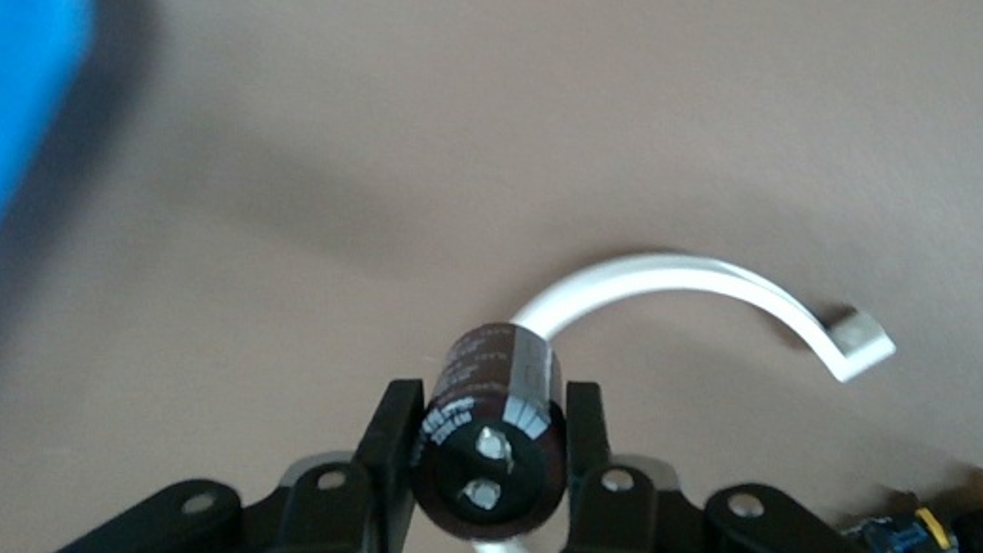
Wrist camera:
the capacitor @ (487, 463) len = 0.044 metres.
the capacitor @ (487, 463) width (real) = 0.025 metres.
